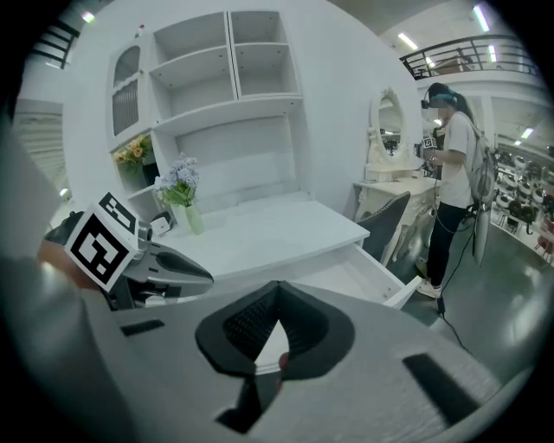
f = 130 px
Which one is closer up, the spot at (343, 180) or the spot at (290, 260)? Answer in JSON. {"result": "spot at (290, 260)"}
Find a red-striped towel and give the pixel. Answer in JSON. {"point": null}
Point to any drawer, then give the depth in m. Answer in JSON. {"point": [345, 278], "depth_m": 0.374}
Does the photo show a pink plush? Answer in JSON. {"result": false}
